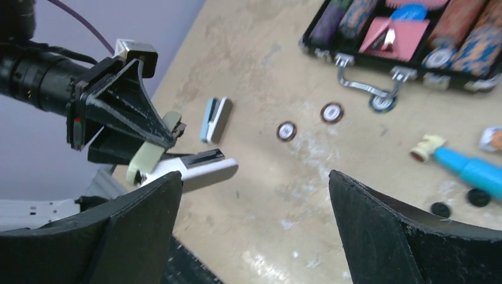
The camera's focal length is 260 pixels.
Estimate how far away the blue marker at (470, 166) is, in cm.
29.0
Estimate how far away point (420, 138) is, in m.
0.353
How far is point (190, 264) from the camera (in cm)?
48.1
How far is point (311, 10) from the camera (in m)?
0.540
